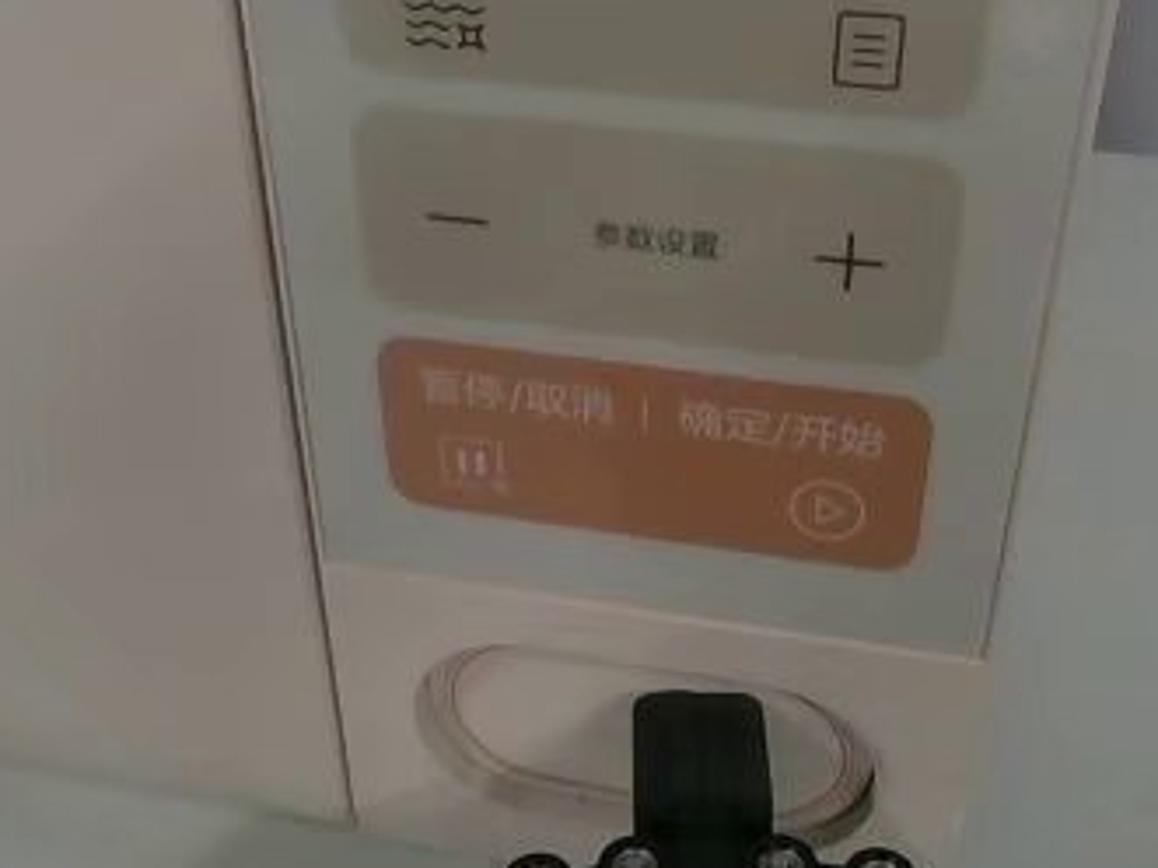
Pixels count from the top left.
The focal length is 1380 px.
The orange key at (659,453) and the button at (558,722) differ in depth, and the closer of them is the orange key.
